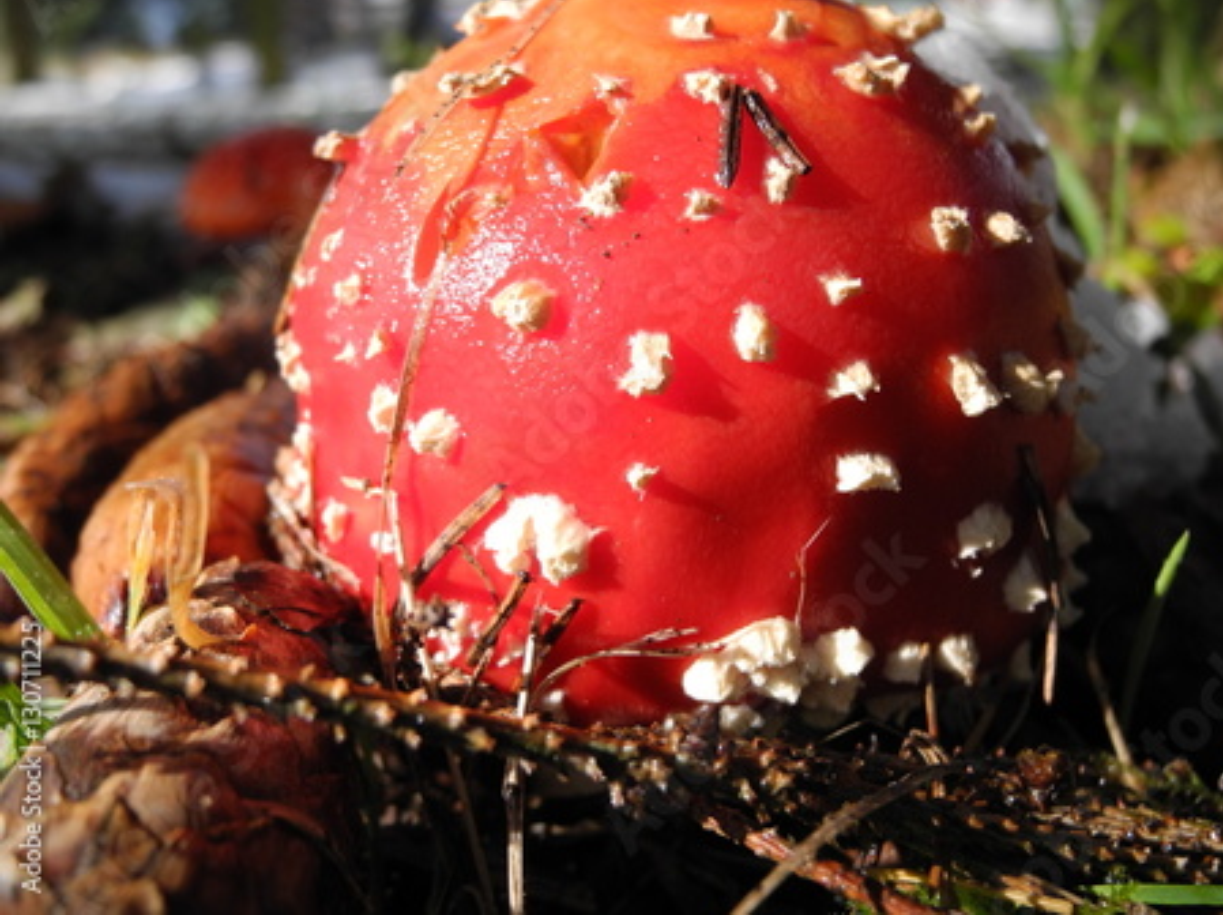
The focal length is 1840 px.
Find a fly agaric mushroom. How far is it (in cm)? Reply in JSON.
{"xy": [693, 347], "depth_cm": 14.1}
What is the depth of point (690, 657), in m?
0.14
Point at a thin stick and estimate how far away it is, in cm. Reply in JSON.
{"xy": [1047, 567], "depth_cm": 15.8}
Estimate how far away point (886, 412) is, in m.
0.14
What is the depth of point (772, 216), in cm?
14.3
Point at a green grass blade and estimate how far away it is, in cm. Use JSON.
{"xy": [1150, 627], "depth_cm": 16.1}
